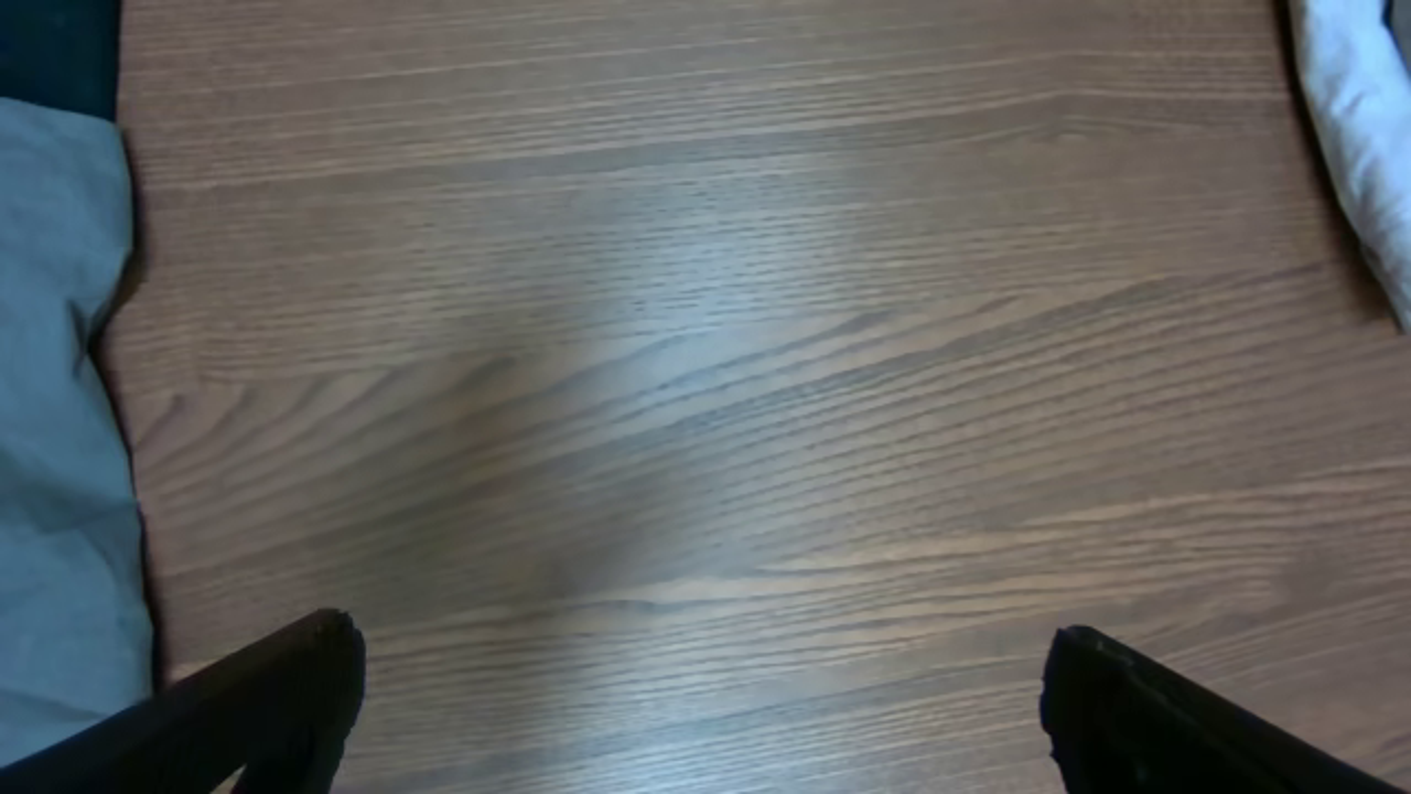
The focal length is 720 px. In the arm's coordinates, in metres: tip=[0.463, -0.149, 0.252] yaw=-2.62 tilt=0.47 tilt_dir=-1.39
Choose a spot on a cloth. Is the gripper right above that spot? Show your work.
Cloth: at (76, 625)
Spot straight below the gripper: (619, 459)
Offset right in the image ≈ -0.222 m
Offset up in the image ≈ -0.065 m
Image right, in the arm's axes = (cos(yaw), sin(yaw)) = (cos(-2.62), sin(-2.62)) = (-0.867, -0.498)
Image up, in the arm's axes = (-sin(yaw), cos(yaw)) = (0.498, -0.867)
Move = offset right · image right + offset up · image up = -0.222 · (-0.867, -0.498) + (-0.065) · (0.498, -0.867) = (0.160, 0.167) m
Target = tip + move = (0.463, -0.149) + (0.160, 0.167) = (0.623, 0.018) m
Length of the move = √(0.160² + 0.167²) = 0.231 m
Lined up (within 0.02 m)? 0.231 ≥ 0.02, so no
